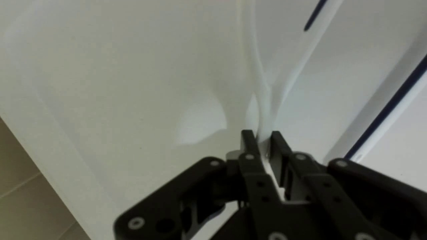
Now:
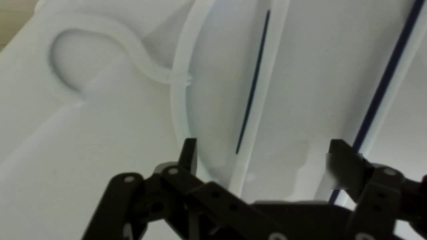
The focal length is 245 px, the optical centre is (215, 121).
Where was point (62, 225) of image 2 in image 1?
[73, 105]
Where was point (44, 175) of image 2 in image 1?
[63, 41]
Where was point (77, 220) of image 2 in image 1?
[89, 101]
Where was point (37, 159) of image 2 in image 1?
[60, 20]
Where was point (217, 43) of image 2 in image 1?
out of view
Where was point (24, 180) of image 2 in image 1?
[42, 44]
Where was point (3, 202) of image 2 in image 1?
[17, 68]
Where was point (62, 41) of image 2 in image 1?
out of view
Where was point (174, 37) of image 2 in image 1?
out of view
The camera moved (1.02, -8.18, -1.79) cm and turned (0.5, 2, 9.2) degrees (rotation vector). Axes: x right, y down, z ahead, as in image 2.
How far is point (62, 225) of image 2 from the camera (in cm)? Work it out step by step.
Match in image 1: (73, 105)
Lens distortion: small
Corrected for the turn = (73, 105) rotated by (-0.5, -2, -9.2) degrees = (61, 131)
Parallax in y = 131 − 225 = -94 px
Pixels from centre = 131 − 121 = 10 px
Depth = (focal length × move down − pixels from centre × move ahead) / parallax = (245 × (-8.18) − 10 × (-1.79)) / (-94) = (-2004.1 − (-17.9)) / (-94) = -1986.2 / (-94) = 21.1 cm
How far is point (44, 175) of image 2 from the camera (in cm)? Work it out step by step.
Match in image 1: (63, 41)
Lens distortion: small
Corrected for the turn = (63, 41) rotated by (-0.5, -2, -9.2) degrees = (40, 68)
Parallax in y = 68 − 175 = -107 px
Pixels from centre = 68 − 121 = -53 px
Depth = (focal length × move down − pixels from centre × move ahead) / parallax = (245 × (-8.18) − (-53) × (-1.79)) / (-107) = (-2004.1 − 94.87) / (-107) = -2098.97 / (-107) = 19.6 cm
